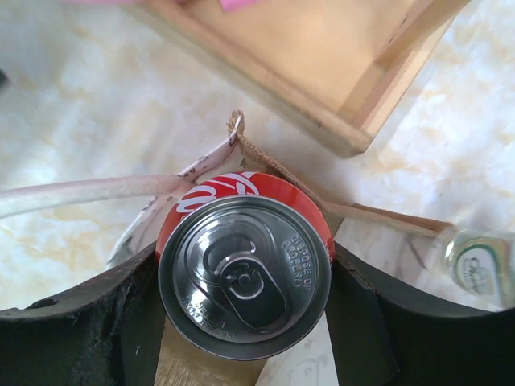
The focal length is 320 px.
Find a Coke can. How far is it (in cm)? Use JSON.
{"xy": [245, 247], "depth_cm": 9.9}
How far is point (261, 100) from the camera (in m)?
0.30
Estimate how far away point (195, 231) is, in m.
0.10
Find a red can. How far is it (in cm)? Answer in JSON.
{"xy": [238, 182], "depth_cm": 10.6}
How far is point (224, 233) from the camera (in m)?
0.10
